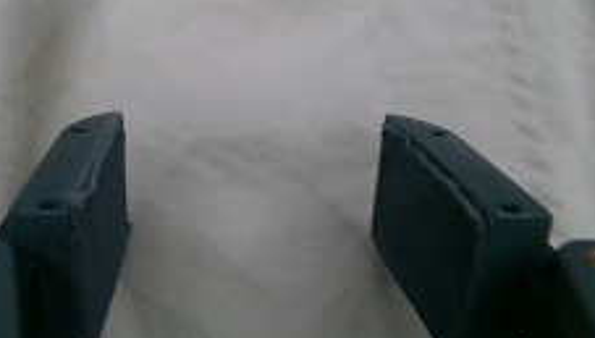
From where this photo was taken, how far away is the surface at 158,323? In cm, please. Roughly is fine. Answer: 11
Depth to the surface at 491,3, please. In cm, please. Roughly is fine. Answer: 16
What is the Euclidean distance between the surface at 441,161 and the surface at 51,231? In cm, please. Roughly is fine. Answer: 6
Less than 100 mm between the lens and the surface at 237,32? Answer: no
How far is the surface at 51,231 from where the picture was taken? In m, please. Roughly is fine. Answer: 0.07
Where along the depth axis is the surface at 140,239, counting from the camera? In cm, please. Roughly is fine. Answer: 11
